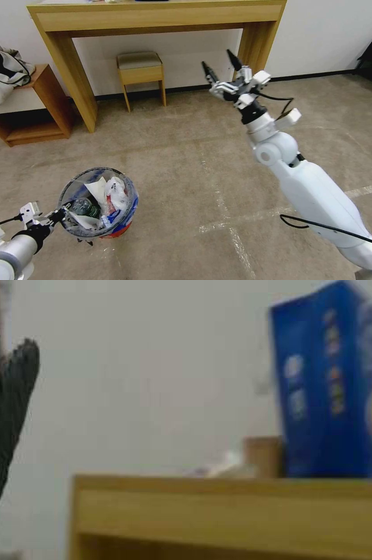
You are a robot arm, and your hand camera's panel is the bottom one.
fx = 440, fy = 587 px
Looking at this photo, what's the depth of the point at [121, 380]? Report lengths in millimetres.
1625 mm
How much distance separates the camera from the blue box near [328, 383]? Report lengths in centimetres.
89.0 cm
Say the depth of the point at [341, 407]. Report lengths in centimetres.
86.9 cm
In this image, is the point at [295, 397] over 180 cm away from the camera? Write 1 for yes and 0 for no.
0
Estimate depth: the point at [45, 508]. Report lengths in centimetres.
172.5 cm
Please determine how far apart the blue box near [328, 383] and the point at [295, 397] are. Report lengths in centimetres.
7.8 cm
